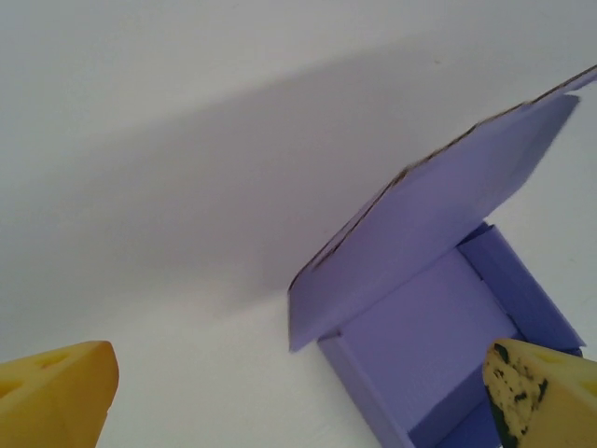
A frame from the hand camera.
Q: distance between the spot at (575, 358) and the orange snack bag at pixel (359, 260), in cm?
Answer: Not visible
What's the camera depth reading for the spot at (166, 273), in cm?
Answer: 24.2 centimeters
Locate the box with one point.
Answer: (438, 327)
